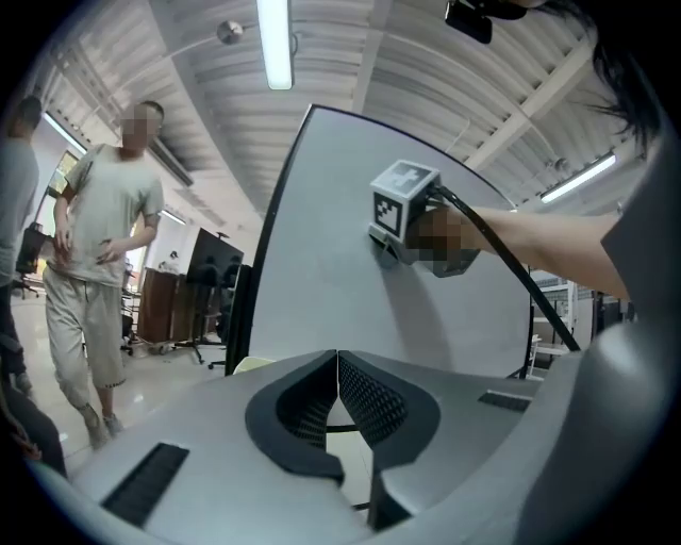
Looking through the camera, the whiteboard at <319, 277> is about 0.307 m away.
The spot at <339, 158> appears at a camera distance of 0.368 m.
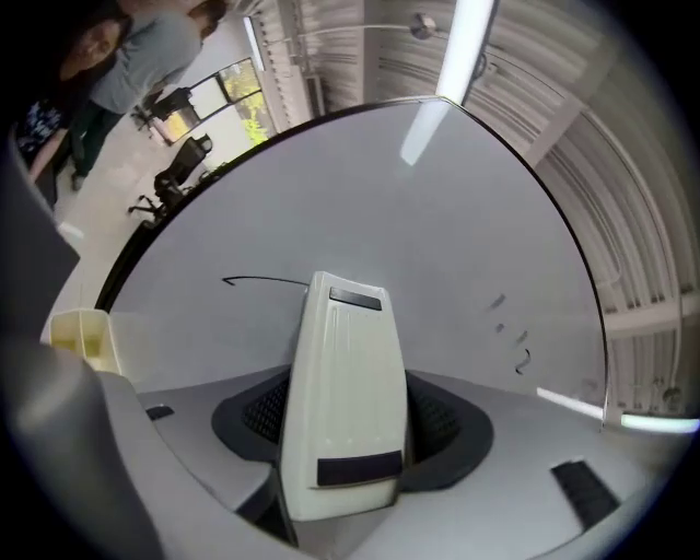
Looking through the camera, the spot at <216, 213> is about 0.126 m away.
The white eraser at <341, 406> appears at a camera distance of 0.065 m.
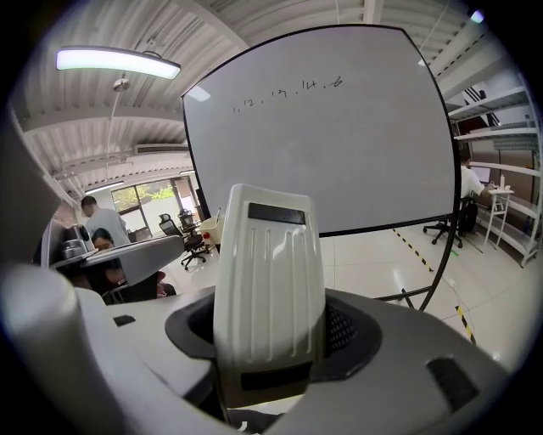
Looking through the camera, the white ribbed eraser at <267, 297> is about 0.062 m away.
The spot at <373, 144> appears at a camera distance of 0.330 m.
